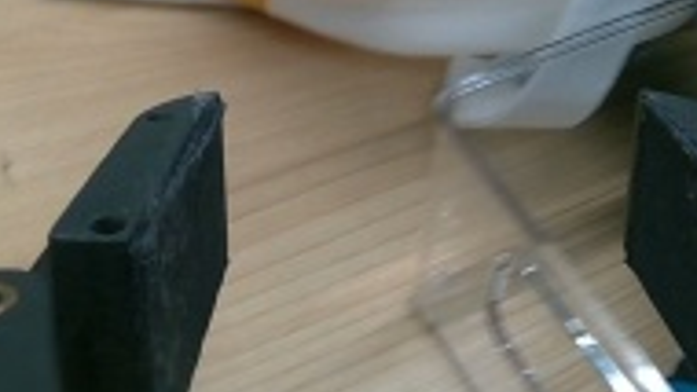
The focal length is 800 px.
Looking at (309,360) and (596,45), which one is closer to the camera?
(596,45)

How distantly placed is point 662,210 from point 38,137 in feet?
0.73

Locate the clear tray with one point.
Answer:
(559, 342)

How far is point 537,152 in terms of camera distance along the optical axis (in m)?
0.27

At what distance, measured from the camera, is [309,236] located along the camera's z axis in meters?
0.25

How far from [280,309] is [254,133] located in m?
0.07

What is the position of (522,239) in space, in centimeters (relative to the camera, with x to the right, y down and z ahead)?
(3.3, 0.8, 15.2)

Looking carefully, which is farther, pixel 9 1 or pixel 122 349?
pixel 9 1

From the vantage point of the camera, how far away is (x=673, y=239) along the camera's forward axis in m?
0.09

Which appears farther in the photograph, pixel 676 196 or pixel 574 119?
pixel 574 119

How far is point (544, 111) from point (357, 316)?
78 mm

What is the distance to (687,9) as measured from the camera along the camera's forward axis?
201mm

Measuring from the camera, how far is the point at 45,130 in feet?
0.88

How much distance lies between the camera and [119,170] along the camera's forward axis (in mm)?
83

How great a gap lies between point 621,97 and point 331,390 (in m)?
0.15

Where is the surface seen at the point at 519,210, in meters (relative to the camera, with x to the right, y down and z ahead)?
(0.032, 0.003, 0.153)

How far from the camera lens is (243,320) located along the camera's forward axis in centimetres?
22.8

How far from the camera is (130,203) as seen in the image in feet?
0.25
